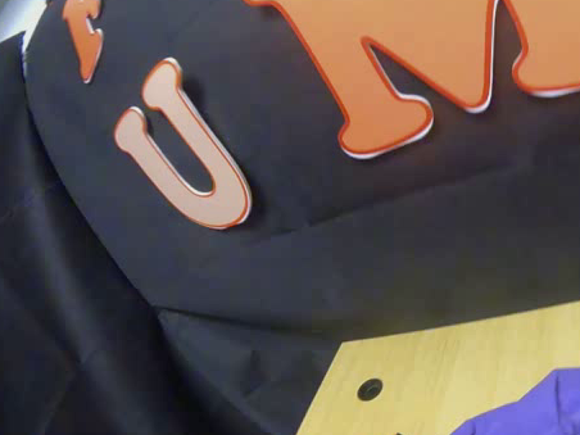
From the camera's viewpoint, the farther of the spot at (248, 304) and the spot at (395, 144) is the spot at (248, 304).
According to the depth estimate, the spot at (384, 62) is 36.8 cm from the camera.
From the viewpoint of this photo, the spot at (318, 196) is 52.9 cm away.
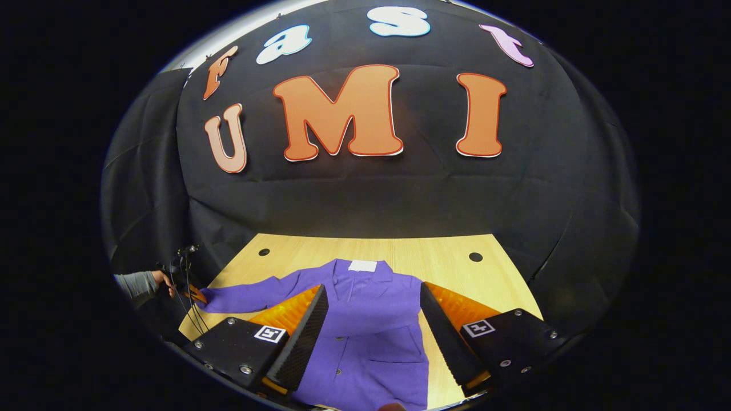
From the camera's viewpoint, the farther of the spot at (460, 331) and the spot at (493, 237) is the spot at (493, 237).
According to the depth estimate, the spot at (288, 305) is 10.7 cm from the camera.
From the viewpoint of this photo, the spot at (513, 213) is 56.0 cm away.
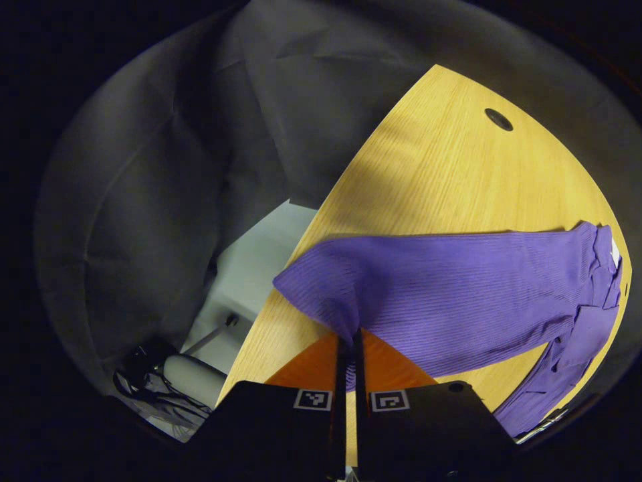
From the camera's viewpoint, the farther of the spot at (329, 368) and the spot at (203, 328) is the spot at (203, 328).
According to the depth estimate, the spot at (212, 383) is 37.1 cm from the camera.
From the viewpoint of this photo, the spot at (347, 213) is 17.8 cm away.
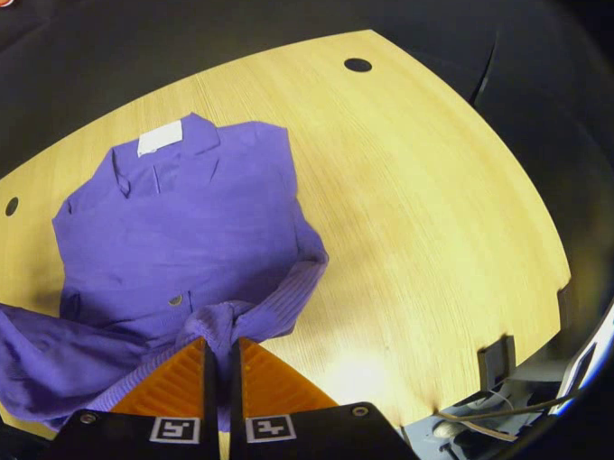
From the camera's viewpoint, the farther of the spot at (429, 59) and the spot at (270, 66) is the spot at (429, 59).
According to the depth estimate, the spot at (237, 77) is 49.0 cm from the camera.
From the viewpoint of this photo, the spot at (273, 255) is 34.1 cm away.
